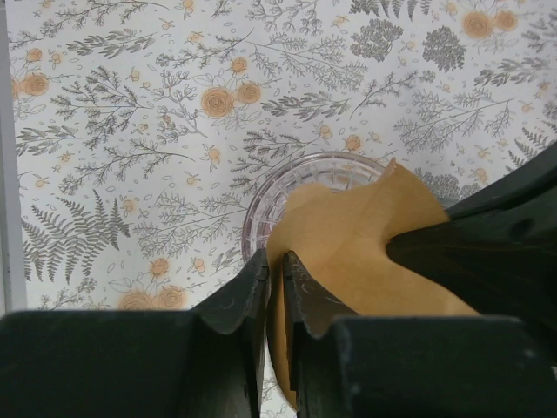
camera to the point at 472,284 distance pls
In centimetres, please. 13.8 cm.
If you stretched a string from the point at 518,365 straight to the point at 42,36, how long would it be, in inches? 21.8 in.
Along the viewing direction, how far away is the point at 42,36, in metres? 0.419 m.
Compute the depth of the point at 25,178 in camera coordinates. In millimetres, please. 397 mm.
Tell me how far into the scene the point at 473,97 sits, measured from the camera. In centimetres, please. 43.4 cm.
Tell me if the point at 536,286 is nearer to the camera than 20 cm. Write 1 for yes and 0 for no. 1
